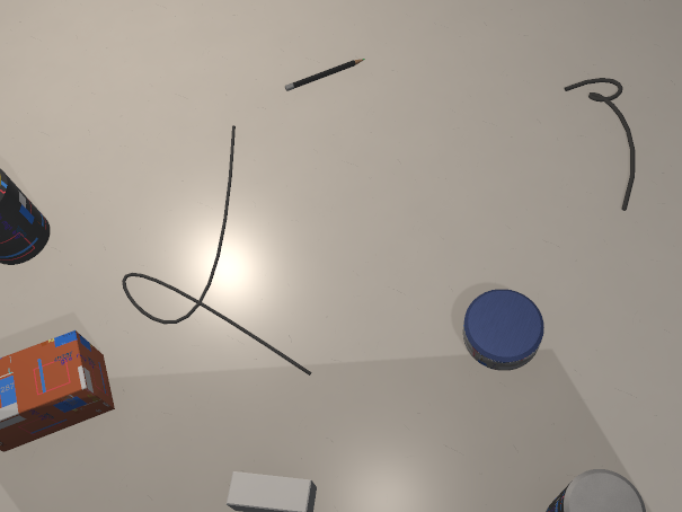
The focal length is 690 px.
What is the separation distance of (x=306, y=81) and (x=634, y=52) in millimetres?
456

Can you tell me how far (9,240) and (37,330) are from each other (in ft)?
0.363

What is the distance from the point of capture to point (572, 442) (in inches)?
27.64

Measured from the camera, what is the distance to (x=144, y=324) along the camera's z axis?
0.821 m

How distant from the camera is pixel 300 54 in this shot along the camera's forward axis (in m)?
1.004

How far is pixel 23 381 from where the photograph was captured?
72.0cm

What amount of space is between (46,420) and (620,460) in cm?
59.0

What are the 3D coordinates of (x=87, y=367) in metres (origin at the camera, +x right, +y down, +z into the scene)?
(-0.263, 0.116, 0.736)

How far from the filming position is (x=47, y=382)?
0.716 m

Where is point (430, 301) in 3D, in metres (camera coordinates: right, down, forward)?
(0.103, 0.052, 0.795)

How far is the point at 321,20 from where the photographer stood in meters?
1.032

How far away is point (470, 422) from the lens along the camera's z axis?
2.374 ft

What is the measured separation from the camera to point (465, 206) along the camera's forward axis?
0.851 meters

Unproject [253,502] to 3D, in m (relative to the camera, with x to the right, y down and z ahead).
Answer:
(-0.084, 0.236, 0.670)

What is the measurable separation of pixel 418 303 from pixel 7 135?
62.3 centimetres

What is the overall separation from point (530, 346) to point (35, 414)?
1.676 ft

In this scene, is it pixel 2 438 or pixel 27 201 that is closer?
pixel 2 438

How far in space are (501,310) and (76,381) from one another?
1.461ft

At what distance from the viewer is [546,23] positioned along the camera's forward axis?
0.985 m
